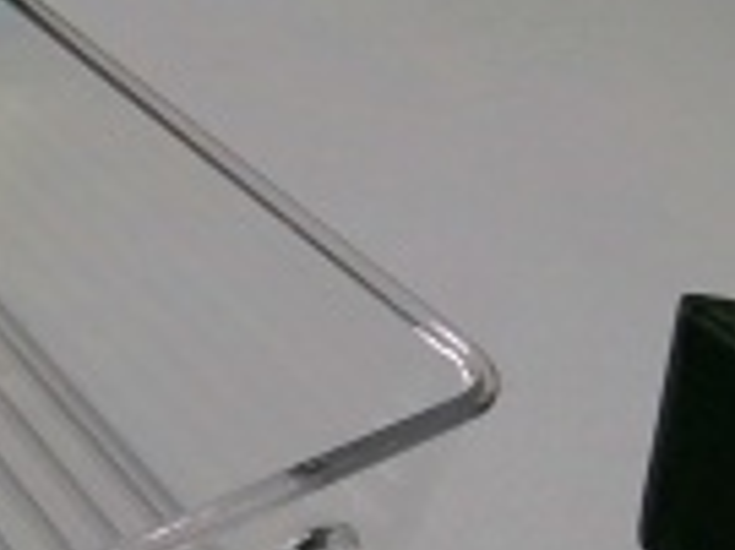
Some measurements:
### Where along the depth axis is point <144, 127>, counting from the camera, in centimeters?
20.5 centimeters

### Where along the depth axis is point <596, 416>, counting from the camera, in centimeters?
28.8 centimeters

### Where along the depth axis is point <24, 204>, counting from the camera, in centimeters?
24.3 centimeters

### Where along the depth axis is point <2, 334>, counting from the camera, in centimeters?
25.0 centimeters

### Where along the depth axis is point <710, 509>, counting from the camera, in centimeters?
10.3 centimeters

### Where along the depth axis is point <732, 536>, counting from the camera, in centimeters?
10.0 centimeters

